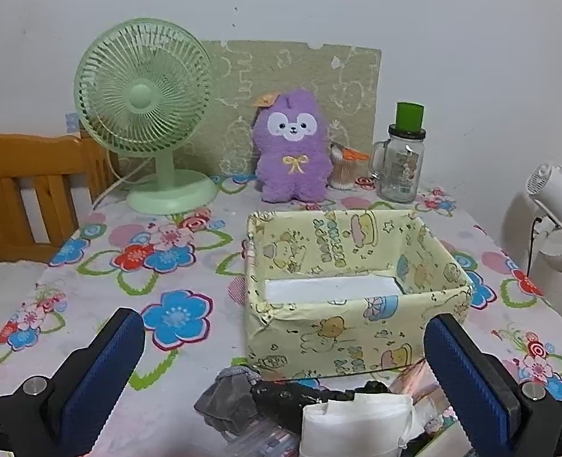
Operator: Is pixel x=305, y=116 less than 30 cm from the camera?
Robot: No
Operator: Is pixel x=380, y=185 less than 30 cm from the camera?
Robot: No
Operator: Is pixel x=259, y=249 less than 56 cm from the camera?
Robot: Yes
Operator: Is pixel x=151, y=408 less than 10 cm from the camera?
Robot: No
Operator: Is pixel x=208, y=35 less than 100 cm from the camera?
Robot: Yes
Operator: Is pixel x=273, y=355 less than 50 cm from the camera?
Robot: Yes
